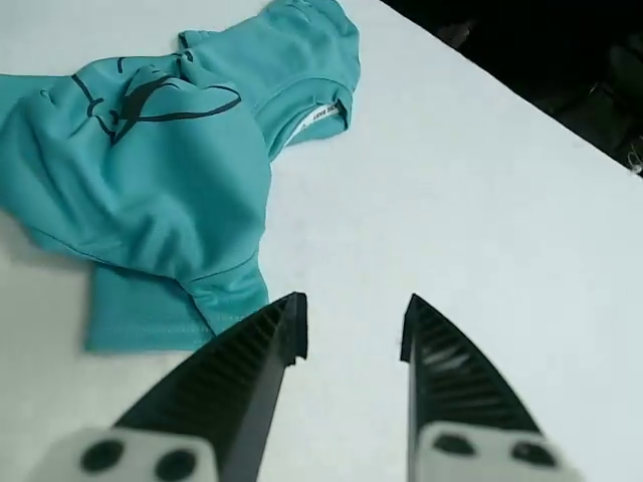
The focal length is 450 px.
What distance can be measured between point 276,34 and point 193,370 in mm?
277

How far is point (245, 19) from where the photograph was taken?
0.314m

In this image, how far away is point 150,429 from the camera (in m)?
0.081

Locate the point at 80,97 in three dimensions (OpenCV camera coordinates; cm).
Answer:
(-13.1, -7.5, 23.8)

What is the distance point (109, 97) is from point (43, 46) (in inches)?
1.69

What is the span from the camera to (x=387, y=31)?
37.8 centimetres

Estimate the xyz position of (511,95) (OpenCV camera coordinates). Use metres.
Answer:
(0.164, -0.133, 0.415)

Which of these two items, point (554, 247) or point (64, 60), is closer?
point (64, 60)

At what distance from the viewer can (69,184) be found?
21.1 centimetres

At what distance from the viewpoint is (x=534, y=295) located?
0.323 meters

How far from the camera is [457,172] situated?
13.56 inches

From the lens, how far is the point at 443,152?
1.139 feet

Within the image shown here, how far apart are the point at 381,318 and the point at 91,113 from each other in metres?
0.192

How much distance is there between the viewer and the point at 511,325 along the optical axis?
303 mm

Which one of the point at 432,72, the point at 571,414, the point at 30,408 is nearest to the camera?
the point at 30,408

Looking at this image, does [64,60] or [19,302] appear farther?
[64,60]

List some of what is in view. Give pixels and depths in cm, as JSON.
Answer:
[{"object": "white table", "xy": [482, 222], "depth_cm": 33.3}, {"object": "white label", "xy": [324, 112], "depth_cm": 30.9}, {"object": "teal shirt", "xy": [152, 171], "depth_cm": 22.7}]

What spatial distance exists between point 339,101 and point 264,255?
0.134 metres
